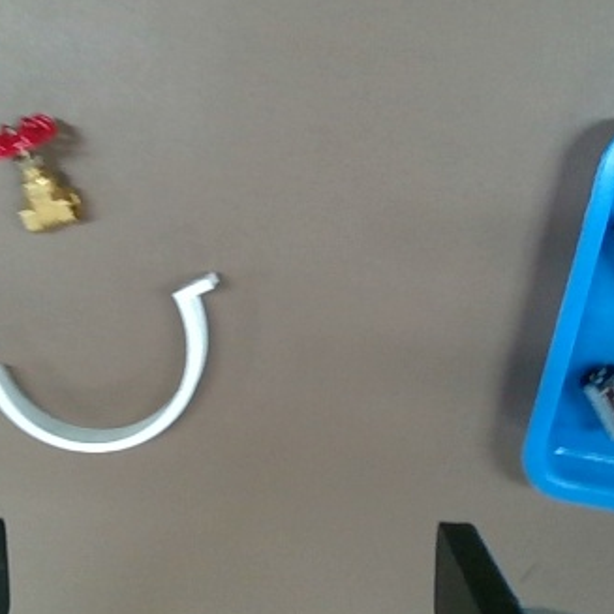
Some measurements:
Left or right of the gripper: the white curved bracket located at (62, 436)?
Left

What distance separates the white curved bracket located at (62, 436) from the camera? Give it in inches.
20.7 inches

